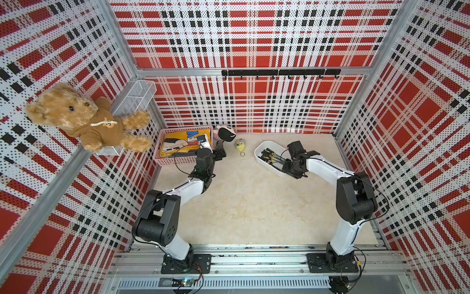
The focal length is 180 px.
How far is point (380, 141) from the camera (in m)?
0.89
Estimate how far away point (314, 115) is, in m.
1.18
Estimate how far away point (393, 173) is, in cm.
80.9
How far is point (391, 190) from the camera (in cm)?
82.5
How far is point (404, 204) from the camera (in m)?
0.76
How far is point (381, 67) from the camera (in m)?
0.88
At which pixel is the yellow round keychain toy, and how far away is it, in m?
(240, 145), 1.117 m
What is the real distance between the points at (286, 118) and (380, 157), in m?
0.57
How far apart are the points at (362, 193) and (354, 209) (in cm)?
7.5
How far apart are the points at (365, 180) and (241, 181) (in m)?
0.62
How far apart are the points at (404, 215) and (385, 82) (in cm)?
61.0
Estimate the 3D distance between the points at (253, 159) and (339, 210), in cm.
62.5
